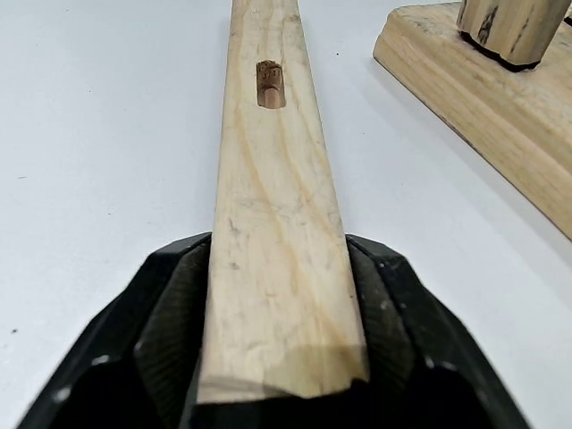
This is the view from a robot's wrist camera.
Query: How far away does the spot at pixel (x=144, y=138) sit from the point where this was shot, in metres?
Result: About 0.132 m.
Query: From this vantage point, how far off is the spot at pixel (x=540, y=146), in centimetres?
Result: About 12.1 cm.
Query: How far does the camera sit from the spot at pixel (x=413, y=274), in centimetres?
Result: About 6.7 cm.
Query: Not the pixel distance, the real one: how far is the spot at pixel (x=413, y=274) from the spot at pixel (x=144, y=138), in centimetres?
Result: About 13.2 cm.
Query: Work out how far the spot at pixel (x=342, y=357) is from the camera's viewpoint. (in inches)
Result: About 2.5 in.
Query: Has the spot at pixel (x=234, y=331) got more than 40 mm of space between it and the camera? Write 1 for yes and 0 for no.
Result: 1
